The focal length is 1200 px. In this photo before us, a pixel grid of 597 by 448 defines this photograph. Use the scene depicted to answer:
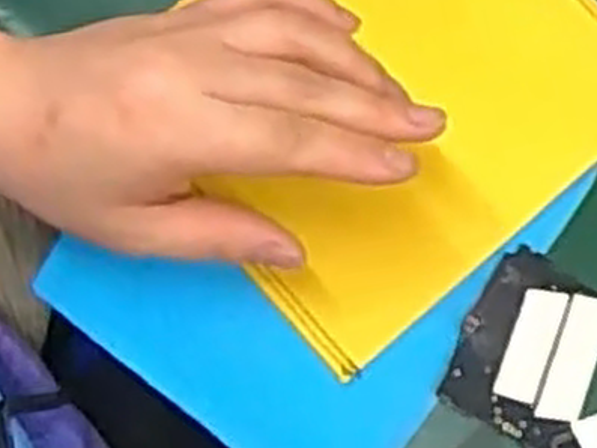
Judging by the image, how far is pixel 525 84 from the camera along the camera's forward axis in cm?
44.8

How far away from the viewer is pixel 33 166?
40.4 centimetres

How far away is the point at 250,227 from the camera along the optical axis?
0.402 meters

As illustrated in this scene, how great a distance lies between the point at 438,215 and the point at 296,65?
8.2cm

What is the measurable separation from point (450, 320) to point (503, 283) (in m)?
0.024

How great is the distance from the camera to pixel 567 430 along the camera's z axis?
1.367 feet

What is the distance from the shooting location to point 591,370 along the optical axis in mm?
422

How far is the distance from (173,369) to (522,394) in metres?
0.126

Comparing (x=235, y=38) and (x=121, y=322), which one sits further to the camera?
(x=121, y=322)

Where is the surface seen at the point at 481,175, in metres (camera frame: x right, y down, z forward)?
(0.068, -0.018, 0.440)

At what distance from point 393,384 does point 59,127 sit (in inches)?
5.66

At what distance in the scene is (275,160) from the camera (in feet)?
1.244

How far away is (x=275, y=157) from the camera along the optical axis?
1.243 feet

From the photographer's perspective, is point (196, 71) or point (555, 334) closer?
point (196, 71)

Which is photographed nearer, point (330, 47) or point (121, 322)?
point (330, 47)

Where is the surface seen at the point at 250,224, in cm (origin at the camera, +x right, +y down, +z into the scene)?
(-1.6, 0.0, 40.2)

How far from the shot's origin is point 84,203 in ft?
1.321

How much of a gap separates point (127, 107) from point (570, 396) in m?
0.182

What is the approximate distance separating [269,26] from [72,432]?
173 millimetres

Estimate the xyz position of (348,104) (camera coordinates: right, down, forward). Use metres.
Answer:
(0.016, -0.039, 0.394)

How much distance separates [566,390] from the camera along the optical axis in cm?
42.0
